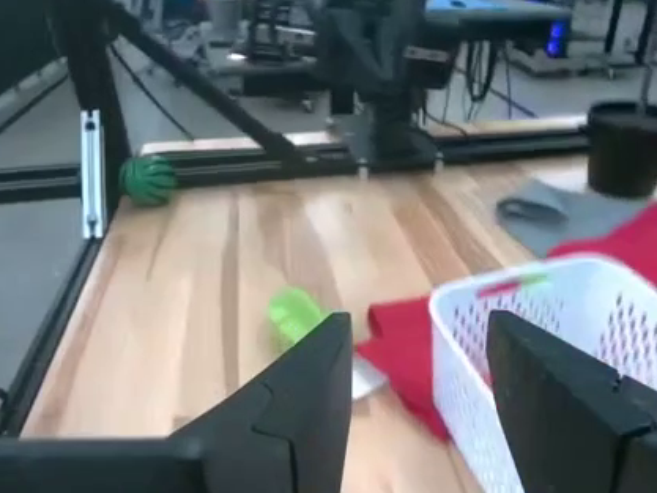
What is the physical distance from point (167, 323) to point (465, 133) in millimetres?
549

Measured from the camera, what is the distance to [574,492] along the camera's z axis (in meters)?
0.068

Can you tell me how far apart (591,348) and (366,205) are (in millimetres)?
322

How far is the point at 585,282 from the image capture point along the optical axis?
35.1 cm

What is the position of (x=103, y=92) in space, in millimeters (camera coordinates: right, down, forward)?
(-252, -174, 596)

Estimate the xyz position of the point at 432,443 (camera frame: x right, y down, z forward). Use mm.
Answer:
(68, 129, 331)

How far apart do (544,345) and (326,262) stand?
0.435 meters

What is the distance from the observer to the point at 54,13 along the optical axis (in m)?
0.543

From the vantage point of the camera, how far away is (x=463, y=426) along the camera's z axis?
30.0cm

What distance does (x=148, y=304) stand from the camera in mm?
469

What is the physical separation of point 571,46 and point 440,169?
4596 millimetres

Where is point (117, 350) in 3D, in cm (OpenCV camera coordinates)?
(-16.5, 8.2, 41.8)

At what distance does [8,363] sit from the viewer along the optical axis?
406 mm

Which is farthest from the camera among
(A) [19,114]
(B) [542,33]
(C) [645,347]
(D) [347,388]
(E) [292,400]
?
(A) [19,114]

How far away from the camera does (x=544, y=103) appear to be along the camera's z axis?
352.0 centimetres

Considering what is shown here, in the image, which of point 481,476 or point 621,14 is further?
point 621,14

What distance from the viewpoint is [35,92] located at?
3971 mm

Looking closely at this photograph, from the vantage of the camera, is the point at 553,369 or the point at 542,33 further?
the point at 542,33

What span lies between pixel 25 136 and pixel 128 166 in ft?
10.720

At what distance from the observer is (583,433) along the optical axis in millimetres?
65

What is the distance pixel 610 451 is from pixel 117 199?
2.118 ft

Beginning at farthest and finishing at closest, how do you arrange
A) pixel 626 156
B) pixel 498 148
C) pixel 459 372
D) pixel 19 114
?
pixel 19 114 > pixel 498 148 > pixel 626 156 > pixel 459 372

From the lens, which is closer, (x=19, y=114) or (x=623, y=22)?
(x=19, y=114)
